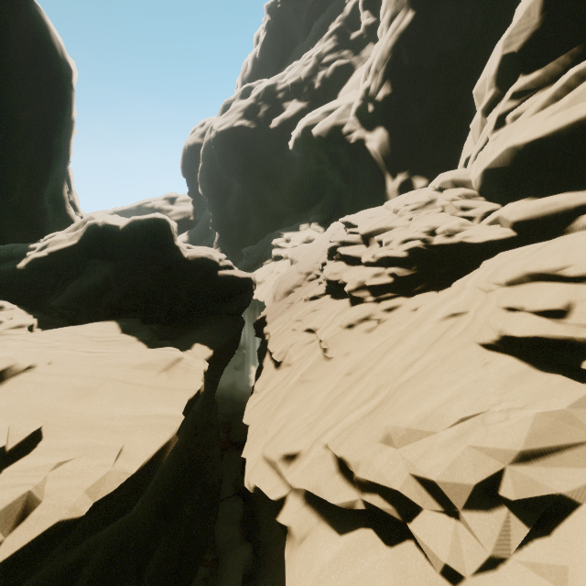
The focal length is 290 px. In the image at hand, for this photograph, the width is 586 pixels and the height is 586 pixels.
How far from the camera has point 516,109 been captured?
33.2ft

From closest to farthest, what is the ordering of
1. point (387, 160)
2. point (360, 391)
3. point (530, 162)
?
point (360, 391), point (530, 162), point (387, 160)

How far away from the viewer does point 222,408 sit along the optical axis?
24.4 metres

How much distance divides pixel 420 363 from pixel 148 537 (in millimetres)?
8700

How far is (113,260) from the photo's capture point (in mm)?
14133

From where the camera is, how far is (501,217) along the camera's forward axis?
933 cm

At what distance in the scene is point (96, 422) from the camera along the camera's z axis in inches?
232

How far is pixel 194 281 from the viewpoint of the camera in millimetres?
14852

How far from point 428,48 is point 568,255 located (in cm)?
2761

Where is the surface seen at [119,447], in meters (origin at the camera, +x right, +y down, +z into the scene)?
(-3.15, 2.80, 5.31)

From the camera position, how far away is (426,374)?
630cm

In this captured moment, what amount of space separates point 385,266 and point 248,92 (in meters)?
59.6

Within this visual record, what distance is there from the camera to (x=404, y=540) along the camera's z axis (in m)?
4.50

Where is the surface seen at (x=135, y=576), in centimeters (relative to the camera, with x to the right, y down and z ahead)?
(-402, 725, 750)

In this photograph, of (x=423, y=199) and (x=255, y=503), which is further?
(x=255, y=503)

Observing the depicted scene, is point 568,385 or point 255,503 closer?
point 568,385

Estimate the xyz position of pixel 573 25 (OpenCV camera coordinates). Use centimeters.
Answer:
(844, -806, 881)

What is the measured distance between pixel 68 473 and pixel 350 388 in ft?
19.2

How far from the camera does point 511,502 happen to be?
12.9ft

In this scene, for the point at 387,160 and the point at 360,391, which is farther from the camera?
the point at 387,160

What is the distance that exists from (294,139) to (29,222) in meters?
29.7

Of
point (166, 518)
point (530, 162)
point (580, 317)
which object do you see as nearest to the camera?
point (580, 317)

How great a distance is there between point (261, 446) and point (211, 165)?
6292cm
